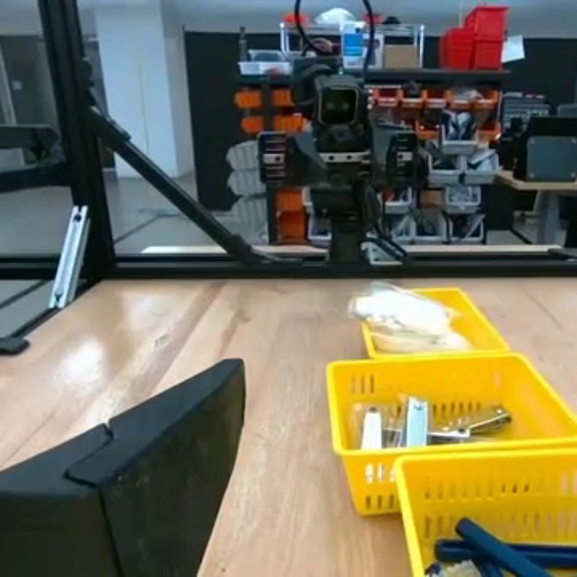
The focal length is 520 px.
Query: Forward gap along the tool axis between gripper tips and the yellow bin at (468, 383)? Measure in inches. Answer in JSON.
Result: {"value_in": 9.9}
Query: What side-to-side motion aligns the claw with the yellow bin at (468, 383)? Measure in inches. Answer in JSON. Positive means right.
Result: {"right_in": 2.9}
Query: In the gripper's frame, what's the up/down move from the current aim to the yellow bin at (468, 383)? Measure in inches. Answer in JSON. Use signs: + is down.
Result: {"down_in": 5.9}
